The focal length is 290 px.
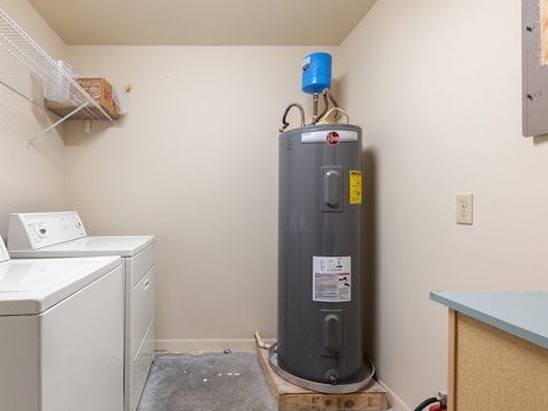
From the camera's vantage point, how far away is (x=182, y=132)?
7.23ft

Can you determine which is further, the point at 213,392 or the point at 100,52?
the point at 100,52

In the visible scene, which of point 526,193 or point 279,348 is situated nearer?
point 526,193

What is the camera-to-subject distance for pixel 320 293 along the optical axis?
5.44 ft

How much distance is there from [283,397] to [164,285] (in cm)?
115

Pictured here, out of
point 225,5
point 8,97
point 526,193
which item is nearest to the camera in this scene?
point 526,193

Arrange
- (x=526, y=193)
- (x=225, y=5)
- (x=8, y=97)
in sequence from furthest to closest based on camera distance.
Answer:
1. (x=225, y=5)
2. (x=8, y=97)
3. (x=526, y=193)

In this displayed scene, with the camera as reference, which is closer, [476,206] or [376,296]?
[476,206]

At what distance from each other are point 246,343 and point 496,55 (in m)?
2.14

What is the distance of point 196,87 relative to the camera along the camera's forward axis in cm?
223

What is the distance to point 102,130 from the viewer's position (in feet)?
6.89

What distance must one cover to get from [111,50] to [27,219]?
1481 mm

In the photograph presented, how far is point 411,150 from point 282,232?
0.82m

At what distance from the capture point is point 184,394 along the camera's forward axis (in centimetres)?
160

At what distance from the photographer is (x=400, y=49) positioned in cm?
174

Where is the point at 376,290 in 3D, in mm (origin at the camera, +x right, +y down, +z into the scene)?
(614, 534, 1909)

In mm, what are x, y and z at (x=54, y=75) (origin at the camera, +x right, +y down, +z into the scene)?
(-1350, -796, 1657)

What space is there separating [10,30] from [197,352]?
7.50ft

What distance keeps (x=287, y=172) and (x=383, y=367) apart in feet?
4.23

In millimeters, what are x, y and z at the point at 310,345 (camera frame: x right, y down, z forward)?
(192, 786, 1650)

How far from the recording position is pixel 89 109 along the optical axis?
6.36 feet

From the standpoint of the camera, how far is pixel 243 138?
7.49 feet

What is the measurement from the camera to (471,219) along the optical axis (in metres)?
1.29
